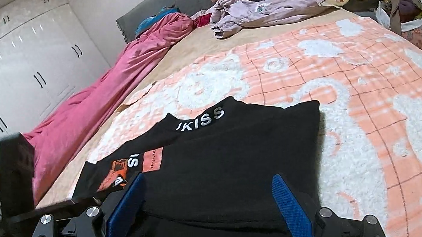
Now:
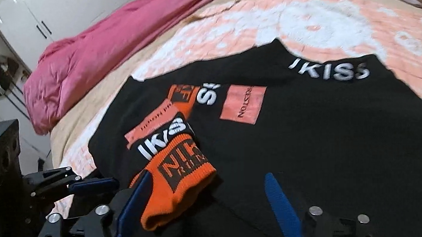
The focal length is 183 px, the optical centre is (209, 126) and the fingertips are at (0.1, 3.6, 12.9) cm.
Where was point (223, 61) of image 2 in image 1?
[141, 138]
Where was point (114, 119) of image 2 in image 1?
[82, 189]
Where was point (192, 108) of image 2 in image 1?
[126, 171]
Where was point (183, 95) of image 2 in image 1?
[120, 165]
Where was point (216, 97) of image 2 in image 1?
[138, 161]
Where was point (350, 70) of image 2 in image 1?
[208, 117]
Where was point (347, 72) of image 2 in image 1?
[207, 118]
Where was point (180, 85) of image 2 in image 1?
[118, 160]
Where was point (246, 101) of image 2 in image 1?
[153, 158]
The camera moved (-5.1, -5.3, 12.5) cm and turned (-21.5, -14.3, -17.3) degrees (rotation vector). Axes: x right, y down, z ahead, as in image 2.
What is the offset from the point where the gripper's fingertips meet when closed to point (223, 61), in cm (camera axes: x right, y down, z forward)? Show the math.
In image 1: (141, 138)
Lens distortion: too large to triangulate
Depth by eye ≈ 23.6 cm
Right of the camera ≈ 1.9 cm
Down from the camera ≈ -8.7 cm
From the fingertips = (right, down, depth) - fingertips = (1.9, -8.7, 23.6) - (0.1, 3.6, 12.9) = (1.8, -12.3, 10.7) cm
If I closed now, would that point be between the fingertips? no
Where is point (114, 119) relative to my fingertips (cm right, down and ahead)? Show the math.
In image 1: (82, 189)
Lens distortion: too large to triangulate
Depth by eye ≈ 24.4 cm
Right of the camera ≈ -14.1 cm
Down from the camera ≈ -1.1 cm
From the fingertips = (right, down, depth) - fingertips = (-14.1, -1.1, 24.4) - (0.1, 3.6, 12.9) = (-14.2, -4.7, 11.5) cm
If I closed now, would that point be between the fingertips? no
